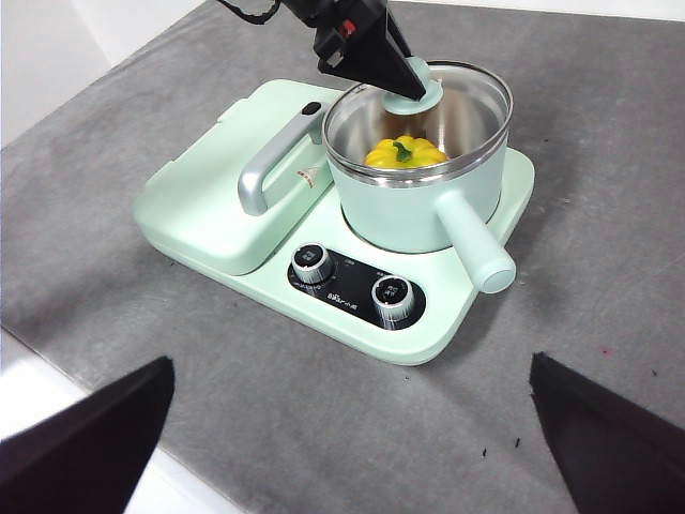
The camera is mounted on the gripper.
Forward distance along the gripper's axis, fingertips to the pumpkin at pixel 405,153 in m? 0.292
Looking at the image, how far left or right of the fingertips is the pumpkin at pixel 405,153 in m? 0.044 right
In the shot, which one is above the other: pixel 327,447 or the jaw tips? the jaw tips
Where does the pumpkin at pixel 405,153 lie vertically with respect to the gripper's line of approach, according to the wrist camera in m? 0.007 up
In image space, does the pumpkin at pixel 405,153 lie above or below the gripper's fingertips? above
